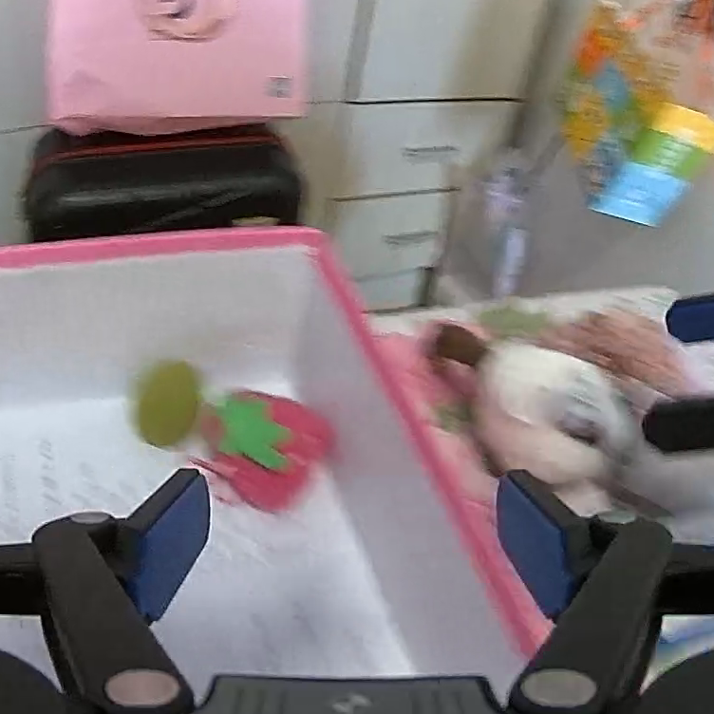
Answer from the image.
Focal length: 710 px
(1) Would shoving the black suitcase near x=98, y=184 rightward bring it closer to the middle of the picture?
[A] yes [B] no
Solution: A
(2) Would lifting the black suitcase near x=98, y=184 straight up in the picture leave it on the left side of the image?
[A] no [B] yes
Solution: B
